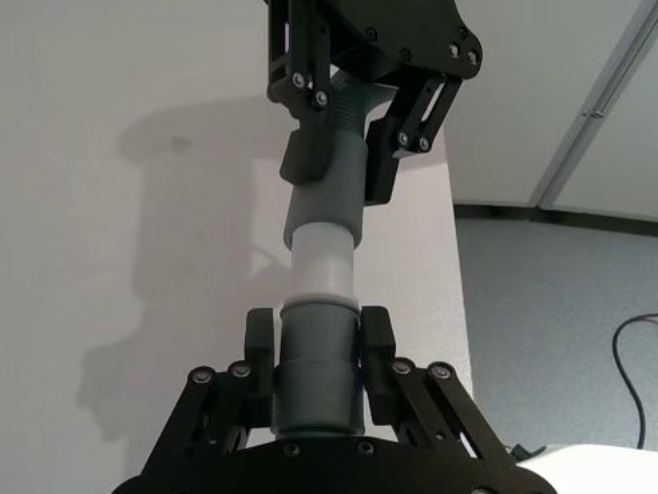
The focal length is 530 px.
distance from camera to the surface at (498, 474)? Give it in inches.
Approximately 5.0 inches.
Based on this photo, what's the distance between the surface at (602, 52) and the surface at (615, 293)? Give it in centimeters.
They're about 66.9 centimeters apart.
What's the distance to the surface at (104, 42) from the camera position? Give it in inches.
20.7 inches from the camera.
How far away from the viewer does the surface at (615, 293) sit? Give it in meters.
1.490 meters.
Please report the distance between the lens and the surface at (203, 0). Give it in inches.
It's 26.0 inches away.
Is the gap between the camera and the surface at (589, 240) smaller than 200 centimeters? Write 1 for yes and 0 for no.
1
